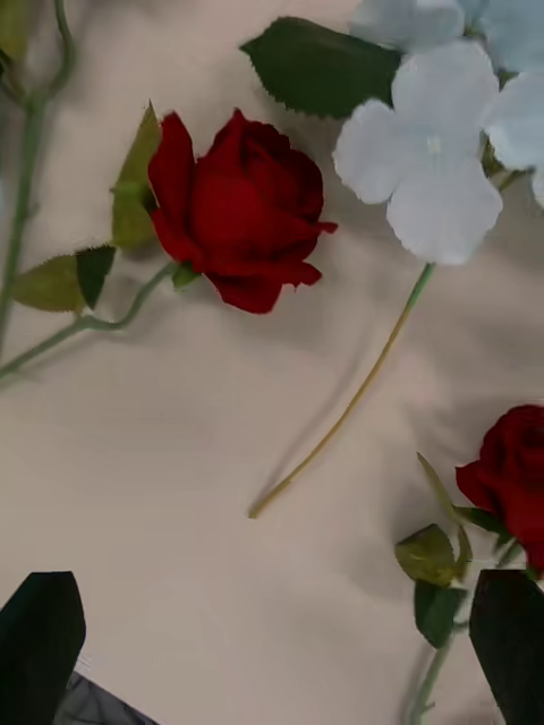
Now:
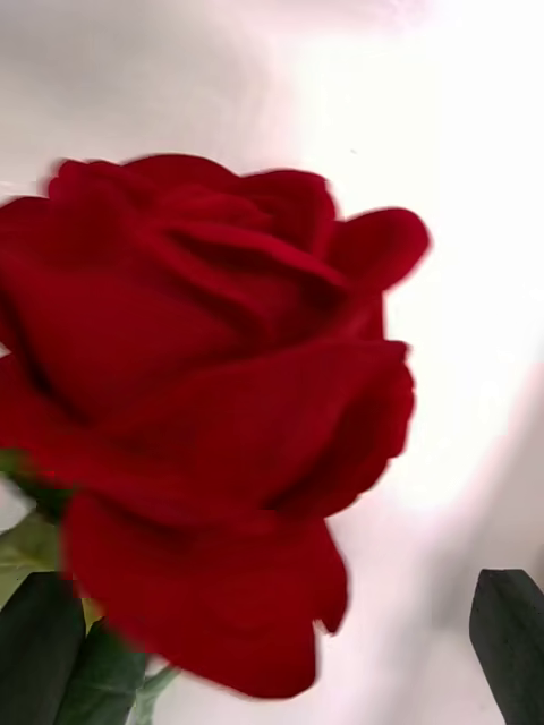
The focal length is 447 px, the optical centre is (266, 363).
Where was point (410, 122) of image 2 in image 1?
out of view
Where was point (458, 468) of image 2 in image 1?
out of view
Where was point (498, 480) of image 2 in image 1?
out of view
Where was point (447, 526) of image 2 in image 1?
out of view
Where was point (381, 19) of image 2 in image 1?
out of view
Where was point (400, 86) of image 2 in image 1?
out of view
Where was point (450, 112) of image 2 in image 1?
out of view
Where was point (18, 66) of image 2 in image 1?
[489, 348]
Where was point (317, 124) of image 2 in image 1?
out of view
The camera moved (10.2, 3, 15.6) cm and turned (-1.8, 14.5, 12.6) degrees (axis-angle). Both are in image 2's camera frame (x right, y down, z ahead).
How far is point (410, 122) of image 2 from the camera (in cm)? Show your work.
Match in image 1: out of view, so can't triangulate
Depth ≈ 10.8 cm
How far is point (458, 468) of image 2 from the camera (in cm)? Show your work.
Match in image 1: out of view, so can't triangulate
Depth ≈ 13.2 cm
